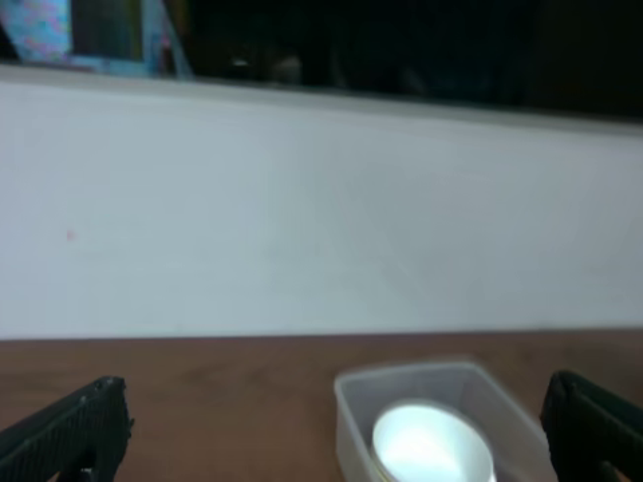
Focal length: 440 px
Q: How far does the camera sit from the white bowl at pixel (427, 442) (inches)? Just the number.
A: 18.4
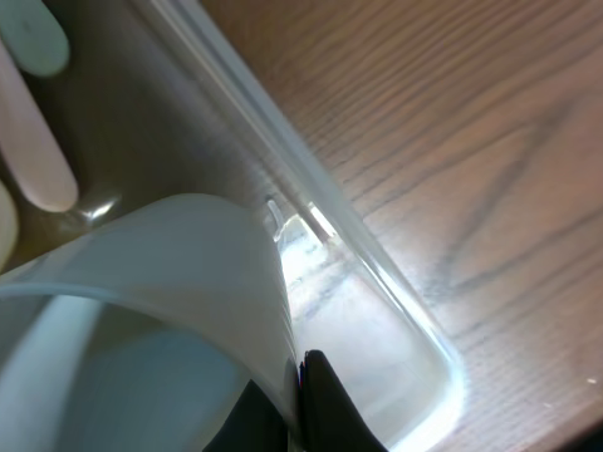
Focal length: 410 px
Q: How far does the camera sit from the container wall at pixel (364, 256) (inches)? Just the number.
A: 7.7
